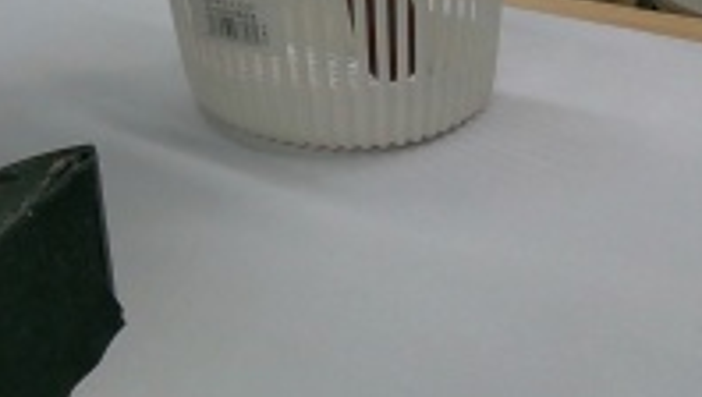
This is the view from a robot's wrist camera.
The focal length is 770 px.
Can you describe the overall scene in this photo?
A pale, ribbed container with a barcode label stands on a plain white surface, with only its lower part in view. A dark green object with a jagged edge juts in from the left, and a strip of light brown shows at the top right.

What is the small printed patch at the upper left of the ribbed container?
A barcode label

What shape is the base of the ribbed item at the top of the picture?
Round

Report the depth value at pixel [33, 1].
The depth is 51.4 cm.

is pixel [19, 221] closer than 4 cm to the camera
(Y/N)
N

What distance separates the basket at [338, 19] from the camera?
I'd estimate 28.2 cm.

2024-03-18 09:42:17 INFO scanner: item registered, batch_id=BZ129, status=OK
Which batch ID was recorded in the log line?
BZ129

